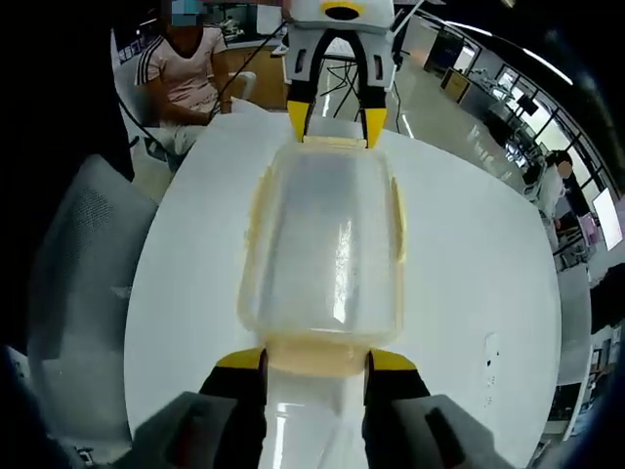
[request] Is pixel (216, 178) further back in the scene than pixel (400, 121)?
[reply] no
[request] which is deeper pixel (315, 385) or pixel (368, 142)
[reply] pixel (315, 385)
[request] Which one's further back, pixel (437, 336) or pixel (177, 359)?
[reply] pixel (437, 336)
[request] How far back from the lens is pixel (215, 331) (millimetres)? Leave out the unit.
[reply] 213
